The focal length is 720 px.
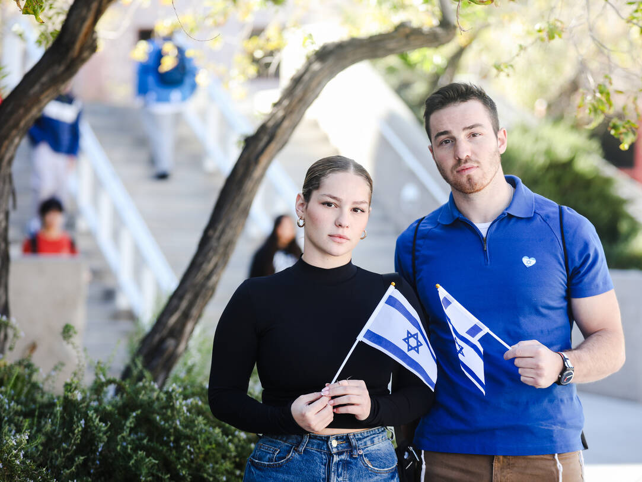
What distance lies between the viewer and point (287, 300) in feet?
7.90

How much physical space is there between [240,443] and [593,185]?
9633 mm

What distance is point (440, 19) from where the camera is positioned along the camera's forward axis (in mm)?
5027

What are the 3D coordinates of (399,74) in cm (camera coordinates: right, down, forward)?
(197, -419, 1813)

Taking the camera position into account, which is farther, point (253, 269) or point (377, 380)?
point (253, 269)

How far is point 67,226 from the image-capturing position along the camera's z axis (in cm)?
922

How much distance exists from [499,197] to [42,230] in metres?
5.96

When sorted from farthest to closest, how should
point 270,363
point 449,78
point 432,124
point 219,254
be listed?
point 449,78
point 219,254
point 432,124
point 270,363

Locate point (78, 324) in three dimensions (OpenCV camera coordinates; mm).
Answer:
(-2173, 752, 6432)

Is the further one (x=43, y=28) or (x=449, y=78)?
(x=449, y=78)

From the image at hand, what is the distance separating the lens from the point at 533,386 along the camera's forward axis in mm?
2521

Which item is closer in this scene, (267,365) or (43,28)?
(267,365)

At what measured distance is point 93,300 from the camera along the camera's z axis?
8160 mm

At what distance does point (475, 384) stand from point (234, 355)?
0.88m

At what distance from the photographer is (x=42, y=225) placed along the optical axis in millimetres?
7600

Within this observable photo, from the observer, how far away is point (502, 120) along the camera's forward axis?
1463 cm

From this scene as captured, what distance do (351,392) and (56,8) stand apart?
338 cm

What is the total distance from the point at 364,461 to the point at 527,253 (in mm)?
960

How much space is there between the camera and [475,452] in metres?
2.55

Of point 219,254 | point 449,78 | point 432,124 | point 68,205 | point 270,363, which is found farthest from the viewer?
point 449,78

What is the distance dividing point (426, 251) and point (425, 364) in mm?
510

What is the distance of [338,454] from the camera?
2338 millimetres

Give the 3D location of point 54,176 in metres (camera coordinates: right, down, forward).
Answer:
(-3.21, -0.77, 8.63)
